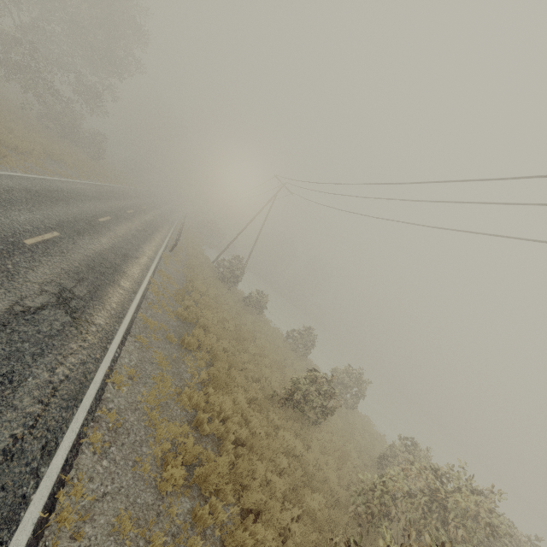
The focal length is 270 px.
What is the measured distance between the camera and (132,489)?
480 centimetres

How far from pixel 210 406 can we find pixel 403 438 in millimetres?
10458

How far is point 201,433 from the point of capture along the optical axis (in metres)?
7.12

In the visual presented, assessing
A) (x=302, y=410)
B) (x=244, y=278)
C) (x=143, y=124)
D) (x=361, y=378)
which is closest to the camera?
(x=302, y=410)

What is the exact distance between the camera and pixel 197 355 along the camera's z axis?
10445 millimetres

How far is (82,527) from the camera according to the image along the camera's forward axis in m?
3.89

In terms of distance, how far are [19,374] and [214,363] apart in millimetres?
6570

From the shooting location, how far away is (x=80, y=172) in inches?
901

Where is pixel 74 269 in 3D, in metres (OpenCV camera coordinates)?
(-6.58, -0.13, 9.05)

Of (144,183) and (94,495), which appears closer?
(94,495)

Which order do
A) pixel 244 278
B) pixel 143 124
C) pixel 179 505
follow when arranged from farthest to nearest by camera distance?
pixel 143 124 → pixel 244 278 → pixel 179 505

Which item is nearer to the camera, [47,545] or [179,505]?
[47,545]

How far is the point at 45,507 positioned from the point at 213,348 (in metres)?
8.16

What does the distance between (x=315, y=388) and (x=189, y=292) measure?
923 centimetres

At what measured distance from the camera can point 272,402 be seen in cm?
1212

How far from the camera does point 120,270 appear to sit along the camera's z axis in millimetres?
11625

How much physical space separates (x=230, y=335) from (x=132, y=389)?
808 centimetres

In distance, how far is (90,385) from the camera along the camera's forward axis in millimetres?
5785

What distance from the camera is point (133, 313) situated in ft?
31.6

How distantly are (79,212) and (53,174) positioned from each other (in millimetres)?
6222

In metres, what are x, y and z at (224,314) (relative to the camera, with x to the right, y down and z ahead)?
(-3.00, 2.48, 16.70)

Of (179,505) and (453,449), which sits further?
(453,449)
